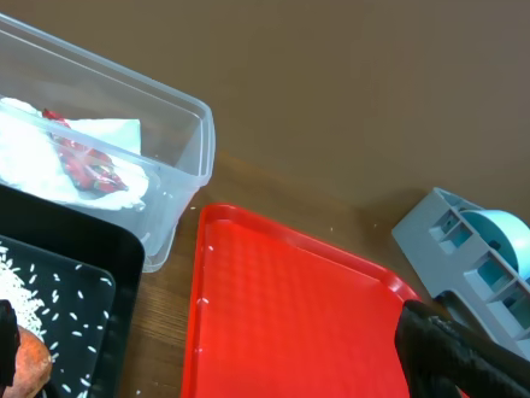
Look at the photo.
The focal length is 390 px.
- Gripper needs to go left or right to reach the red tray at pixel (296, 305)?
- right
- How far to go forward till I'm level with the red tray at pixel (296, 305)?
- approximately 22.6 cm
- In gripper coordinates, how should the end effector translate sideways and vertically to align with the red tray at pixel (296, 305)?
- right 8.7 cm; down 21.1 cm
